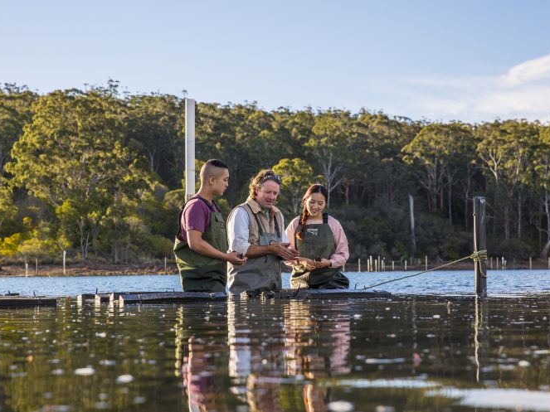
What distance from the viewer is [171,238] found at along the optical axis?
222ft

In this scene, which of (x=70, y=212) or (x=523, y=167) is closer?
(x=70, y=212)

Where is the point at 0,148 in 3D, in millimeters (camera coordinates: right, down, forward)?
(-22783, -4750, 71633)

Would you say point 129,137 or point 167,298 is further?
point 129,137

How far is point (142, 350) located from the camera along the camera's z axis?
5026 mm

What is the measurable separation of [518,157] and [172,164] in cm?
3118

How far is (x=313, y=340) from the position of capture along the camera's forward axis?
5.38 m

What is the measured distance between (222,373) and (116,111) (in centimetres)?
7547

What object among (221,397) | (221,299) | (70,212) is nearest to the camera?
(221,397)

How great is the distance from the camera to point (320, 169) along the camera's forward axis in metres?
77.3

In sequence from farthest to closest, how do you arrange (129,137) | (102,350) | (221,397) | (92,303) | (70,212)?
(129,137) → (70,212) → (92,303) → (102,350) → (221,397)

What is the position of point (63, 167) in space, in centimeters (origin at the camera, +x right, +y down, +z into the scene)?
(-1520, -280, 6206)

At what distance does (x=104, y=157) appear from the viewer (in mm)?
63126

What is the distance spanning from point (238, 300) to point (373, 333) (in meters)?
4.23

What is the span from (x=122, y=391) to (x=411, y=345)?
2091mm

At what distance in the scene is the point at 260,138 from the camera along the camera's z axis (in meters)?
75.5

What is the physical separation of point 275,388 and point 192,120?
15.5m

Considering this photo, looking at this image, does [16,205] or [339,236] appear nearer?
[339,236]

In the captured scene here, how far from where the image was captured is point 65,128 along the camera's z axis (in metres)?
63.4

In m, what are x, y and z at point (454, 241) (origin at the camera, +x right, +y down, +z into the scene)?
(15.85, 3.16, 76.48)

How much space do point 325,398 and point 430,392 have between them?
420 millimetres

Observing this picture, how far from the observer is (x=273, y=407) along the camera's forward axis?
3.09 metres

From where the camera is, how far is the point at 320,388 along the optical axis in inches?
137
